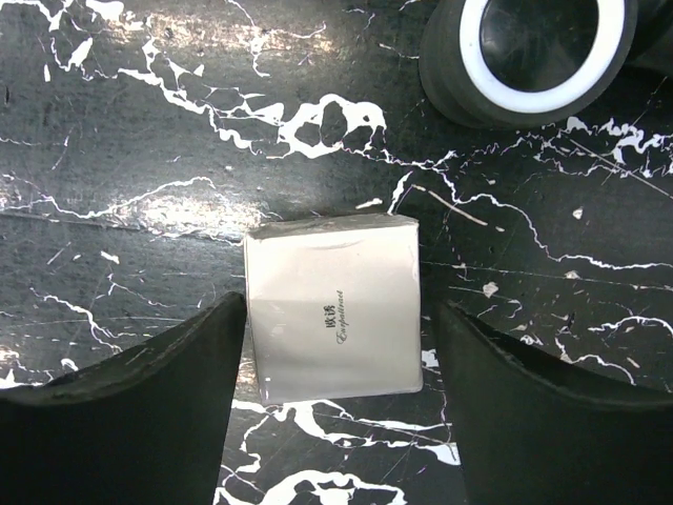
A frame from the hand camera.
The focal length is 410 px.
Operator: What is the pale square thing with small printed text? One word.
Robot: Box
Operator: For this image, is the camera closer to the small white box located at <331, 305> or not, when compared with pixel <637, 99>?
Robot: Yes
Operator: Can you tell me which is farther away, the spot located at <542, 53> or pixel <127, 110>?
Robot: It would be pixel <127, 110>.
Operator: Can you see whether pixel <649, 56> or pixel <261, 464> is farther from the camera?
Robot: Pixel <261, 464> is more distant.
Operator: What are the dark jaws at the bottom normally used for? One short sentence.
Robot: They are used for gripping and picking up objects.
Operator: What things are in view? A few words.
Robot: Small white box, black round object with white ring, dark gripper jaws, black marble-patterned surface
